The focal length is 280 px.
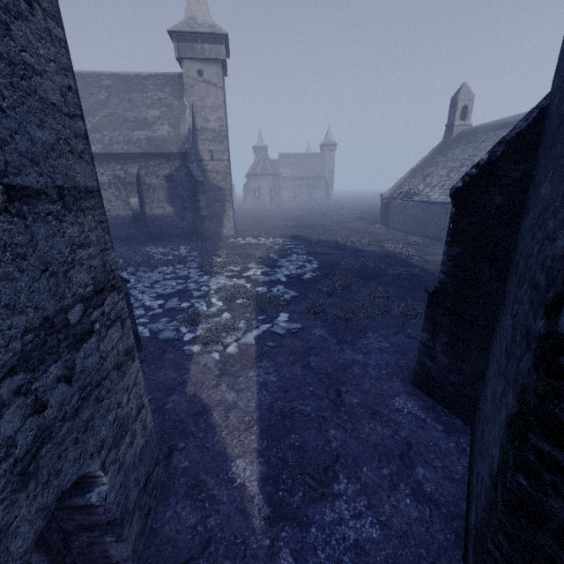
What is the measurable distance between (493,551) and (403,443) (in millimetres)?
2667

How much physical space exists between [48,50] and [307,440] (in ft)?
18.9

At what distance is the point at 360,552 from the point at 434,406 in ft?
10.2

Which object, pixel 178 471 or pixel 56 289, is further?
pixel 178 471

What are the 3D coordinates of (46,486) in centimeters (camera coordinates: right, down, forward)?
(-165, 143, 198)

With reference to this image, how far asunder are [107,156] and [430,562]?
87.9 feet

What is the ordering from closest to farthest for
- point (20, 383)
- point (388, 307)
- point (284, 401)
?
point (20, 383)
point (284, 401)
point (388, 307)

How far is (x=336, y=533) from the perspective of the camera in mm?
3555

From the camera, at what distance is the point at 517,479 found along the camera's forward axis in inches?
77.4

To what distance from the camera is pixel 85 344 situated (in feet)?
8.30

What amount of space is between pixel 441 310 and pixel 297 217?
122 feet

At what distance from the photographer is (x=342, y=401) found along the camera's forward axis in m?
5.73

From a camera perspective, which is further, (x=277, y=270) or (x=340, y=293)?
(x=277, y=270)

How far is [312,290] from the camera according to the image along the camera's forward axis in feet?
39.1

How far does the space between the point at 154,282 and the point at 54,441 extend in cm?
1200

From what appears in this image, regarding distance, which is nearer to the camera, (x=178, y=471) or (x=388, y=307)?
(x=178, y=471)

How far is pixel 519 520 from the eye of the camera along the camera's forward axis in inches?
77.5

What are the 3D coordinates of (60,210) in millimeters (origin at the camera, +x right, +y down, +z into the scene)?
(-1798, -582, 2287)

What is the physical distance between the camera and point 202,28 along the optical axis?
21156 millimetres

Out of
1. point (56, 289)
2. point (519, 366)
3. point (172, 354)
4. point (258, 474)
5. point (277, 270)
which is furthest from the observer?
point (277, 270)

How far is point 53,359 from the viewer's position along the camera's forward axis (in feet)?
6.93

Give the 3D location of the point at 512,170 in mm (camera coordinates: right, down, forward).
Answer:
(3179, -1538, 3891)

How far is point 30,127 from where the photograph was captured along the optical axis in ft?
6.62
